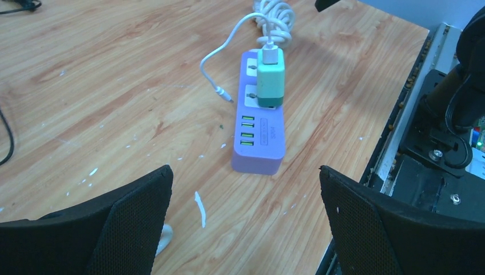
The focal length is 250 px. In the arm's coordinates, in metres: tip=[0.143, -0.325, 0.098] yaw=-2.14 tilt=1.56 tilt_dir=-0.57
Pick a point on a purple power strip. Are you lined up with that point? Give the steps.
Purple power strip: pixel (259, 149)
Where the gripper would land if lowered vertically: (234, 224)
Gap right in the picture ≈ 0.018 m
Gap up in the picture ≈ 0.059 m
Picture right, in the arm's axes = (cos(yaw), sin(yaw)) = (cos(-2.14), sin(-2.14)) = (-0.539, -0.842)
Picture up, in the arm's axes = (-sin(yaw), cos(yaw)) = (0.842, -0.539)
Move = gap right * picture right + gap up * picture up = 0.018 * (-0.539, -0.842) + 0.059 * (0.842, -0.539) = (0.040, -0.047) m
Goal = tip + move = (0.143, -0.325) + (0.040, -0.047) = (0.183, -0.372) m
Length of the move = sqrt(0.040^2 + (-0.047)^2) = 0.062 m
Lined up (within 0.02 m)? 0.062 >= 0.02, so no
